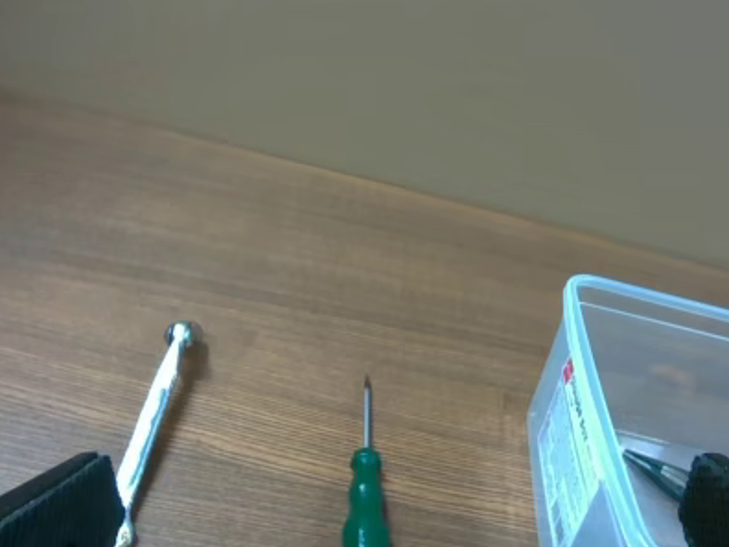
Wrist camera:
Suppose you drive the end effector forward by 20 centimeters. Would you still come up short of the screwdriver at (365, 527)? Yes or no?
No
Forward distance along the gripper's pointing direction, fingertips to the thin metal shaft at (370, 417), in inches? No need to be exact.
8 inches
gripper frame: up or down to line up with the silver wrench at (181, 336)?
Down
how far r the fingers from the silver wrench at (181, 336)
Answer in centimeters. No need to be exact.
27 centimeters
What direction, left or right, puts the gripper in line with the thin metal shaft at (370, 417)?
Left
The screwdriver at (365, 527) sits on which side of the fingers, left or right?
Left
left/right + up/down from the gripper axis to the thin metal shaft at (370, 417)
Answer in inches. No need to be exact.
1 inch left; 6 inches down
